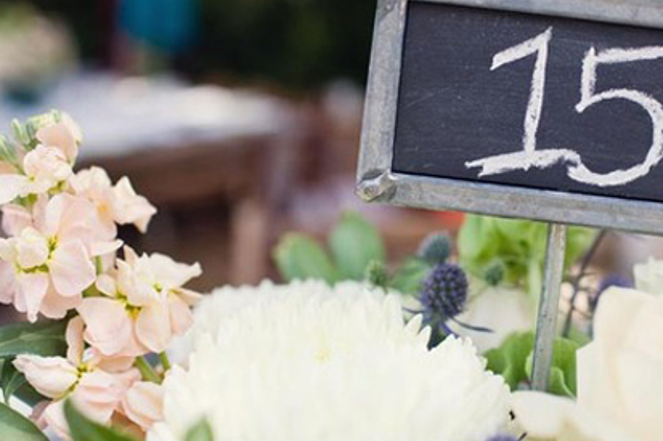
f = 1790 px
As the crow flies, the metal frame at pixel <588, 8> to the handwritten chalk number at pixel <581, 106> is 3 centimeters.
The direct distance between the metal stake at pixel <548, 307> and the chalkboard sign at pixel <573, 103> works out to 6 centimeters.
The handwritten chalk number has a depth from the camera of 55 centimeters.
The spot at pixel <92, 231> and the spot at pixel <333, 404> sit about 10 centimeters from each other.
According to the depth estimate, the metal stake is 54 centimeters from the camera.
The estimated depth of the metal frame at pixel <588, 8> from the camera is 54 centimeters.
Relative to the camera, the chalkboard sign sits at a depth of 55 centimeters.
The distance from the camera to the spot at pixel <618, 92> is 54 centimeters.
